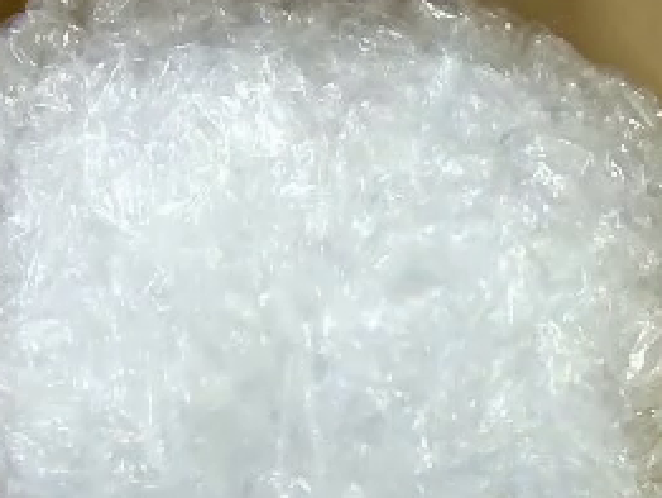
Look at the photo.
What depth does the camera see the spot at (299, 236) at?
about 95 millimeters
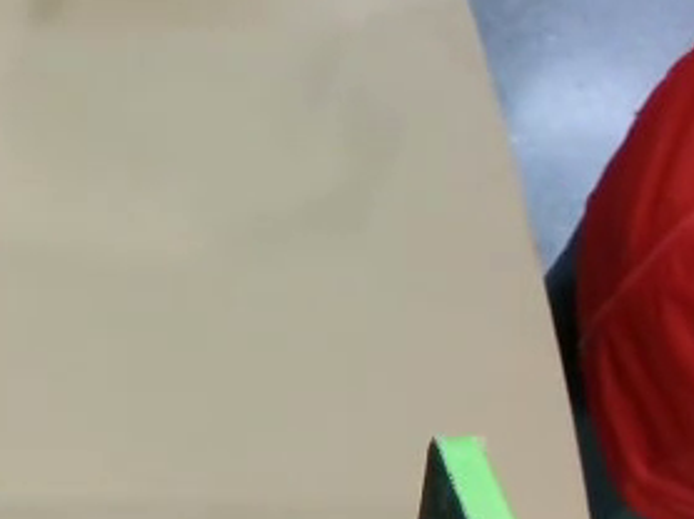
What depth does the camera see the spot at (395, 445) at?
about 534 millimeters
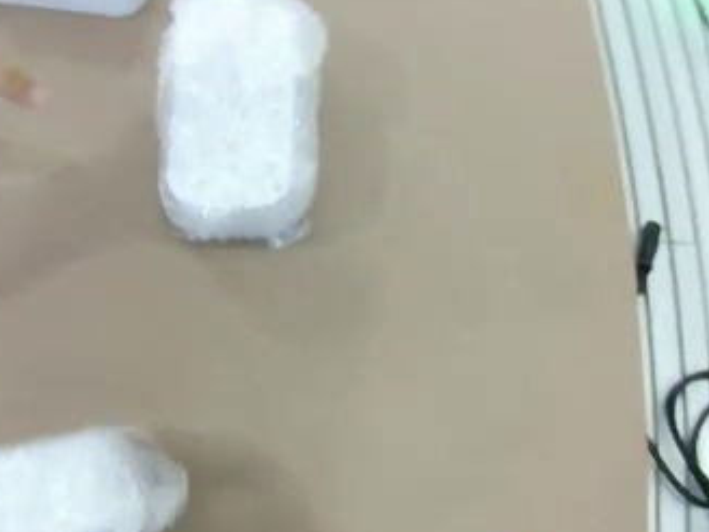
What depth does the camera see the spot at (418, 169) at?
about 503 millimeters
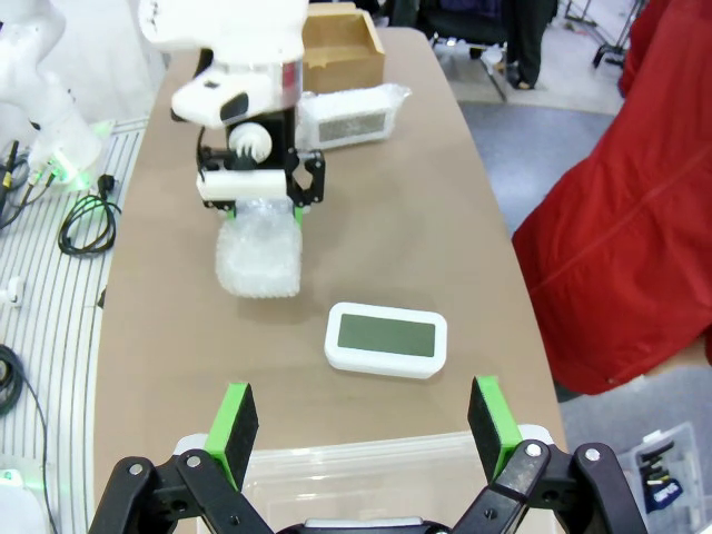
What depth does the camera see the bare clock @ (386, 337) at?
about 449 millimeters
